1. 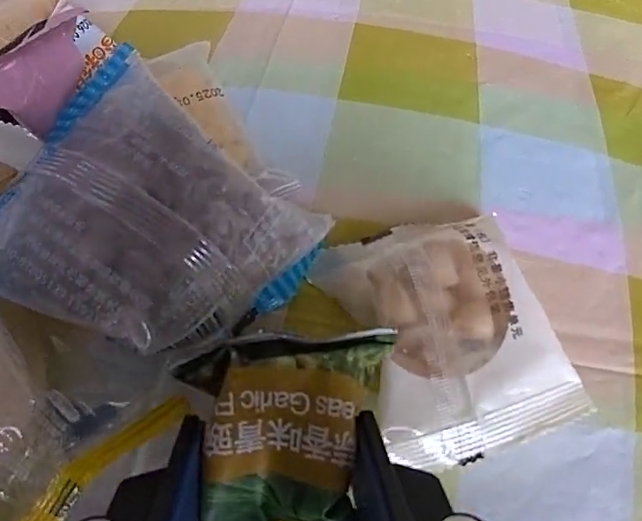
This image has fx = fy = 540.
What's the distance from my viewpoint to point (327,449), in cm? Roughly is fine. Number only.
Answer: 11
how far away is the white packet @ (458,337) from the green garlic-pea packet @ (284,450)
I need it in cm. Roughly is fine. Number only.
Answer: 5
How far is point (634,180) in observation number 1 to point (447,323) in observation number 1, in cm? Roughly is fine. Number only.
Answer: 12
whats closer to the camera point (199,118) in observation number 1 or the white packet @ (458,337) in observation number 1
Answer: white packet @ (458,337) in observation number 1
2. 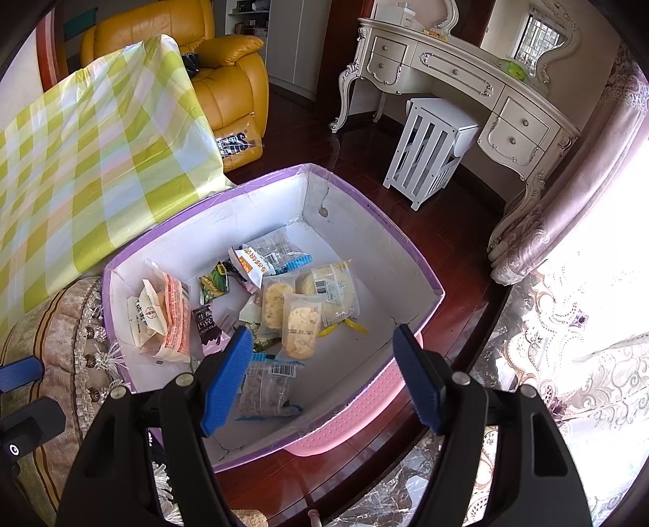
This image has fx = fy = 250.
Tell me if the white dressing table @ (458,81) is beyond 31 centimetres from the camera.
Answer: yes
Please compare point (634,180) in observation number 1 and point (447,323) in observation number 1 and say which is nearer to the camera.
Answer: point (447,323) in observation number 1
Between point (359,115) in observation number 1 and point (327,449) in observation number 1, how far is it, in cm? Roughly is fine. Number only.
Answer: 13
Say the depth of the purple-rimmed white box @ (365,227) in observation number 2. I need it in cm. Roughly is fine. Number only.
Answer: 31
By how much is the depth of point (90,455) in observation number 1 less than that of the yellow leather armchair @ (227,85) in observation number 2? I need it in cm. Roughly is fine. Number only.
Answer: 67
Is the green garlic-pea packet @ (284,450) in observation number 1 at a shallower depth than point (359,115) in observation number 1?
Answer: yes
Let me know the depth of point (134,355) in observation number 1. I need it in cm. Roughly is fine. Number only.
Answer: 12
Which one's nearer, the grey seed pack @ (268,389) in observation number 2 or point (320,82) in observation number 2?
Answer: grey seed pack @ (268,389) in observation number 2
